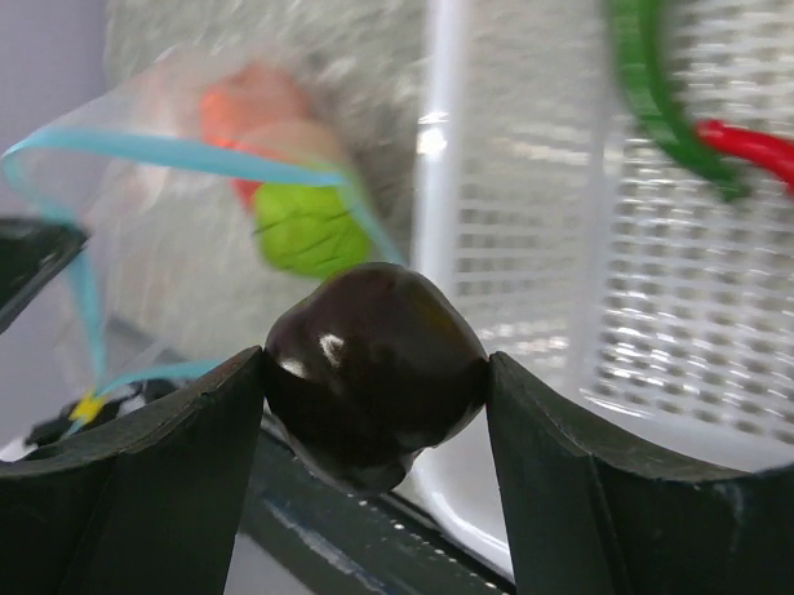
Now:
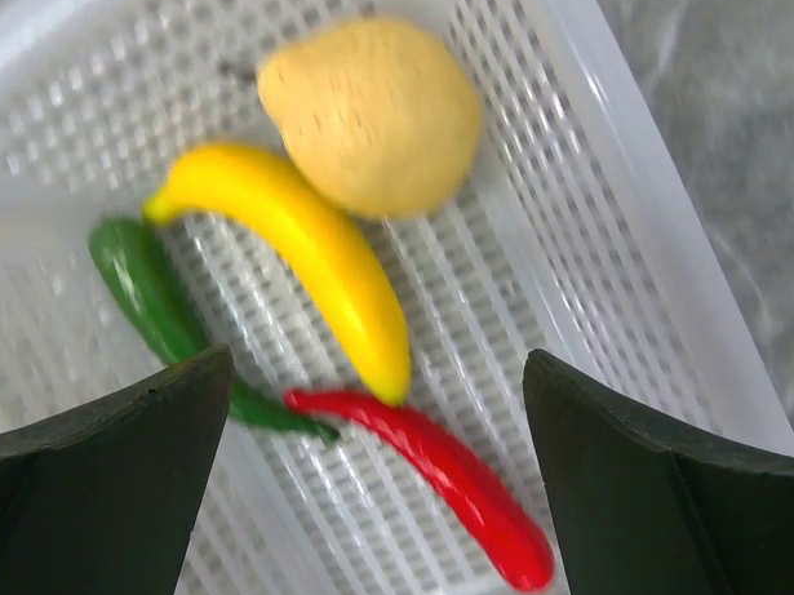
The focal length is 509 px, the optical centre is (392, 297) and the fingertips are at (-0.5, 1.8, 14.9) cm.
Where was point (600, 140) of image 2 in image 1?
out of view
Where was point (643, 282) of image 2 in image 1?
out of view
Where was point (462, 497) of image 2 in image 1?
out of view
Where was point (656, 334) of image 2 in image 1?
out of view
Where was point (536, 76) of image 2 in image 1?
out of view
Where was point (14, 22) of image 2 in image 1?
out of view
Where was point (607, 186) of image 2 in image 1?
out of view
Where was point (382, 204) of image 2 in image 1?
out of view
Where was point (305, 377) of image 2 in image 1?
[747, 114]
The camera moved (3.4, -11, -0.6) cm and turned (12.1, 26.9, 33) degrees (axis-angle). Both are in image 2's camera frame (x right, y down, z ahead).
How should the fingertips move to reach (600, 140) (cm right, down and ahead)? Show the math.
In image 1: out of view, so can't triangulate
Depth ≈ 14.3 cm
Right of the camera = (x − centre x) × depth ÷ focal length = (600 − 392) × 14.3 ÷ 509 = 5.8 cm
Down from the camera = (y − centre y) × depth ÷ focal length = (140 − 297) × 14.3 ÷ 509 = -4.4 cm
From the fingertips = (right, down, depth) − fingertips = (5.8, -4.4, 14.3) − (-0.5, 1.8, 14.9) = (6.3, -6.2, -0.6) cm
Would the fingertips close on that exact spot? no
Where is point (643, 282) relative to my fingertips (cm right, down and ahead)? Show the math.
In image 1: out of view, so can't triangulate
Depth ≈ 15.9 cm
Right of the camera = (x − centre x) × depth ÷ focal length = (643 − 392) × 15.9 ÷ 509 = 7.8 cm
Down from the camera = (y − centre y) × depth ÷ focal length = (282 − 297) × 15.9 ÷ 509 = -0.5 cm
From the fingertips = (right, down, depth) − fingertips = (7.8, -0.5, 15.9) − (-0.5, 1.8, 14.9) = (8.3, -2.3, 1.0) cm
Would the fingertips close on that exact spot? no
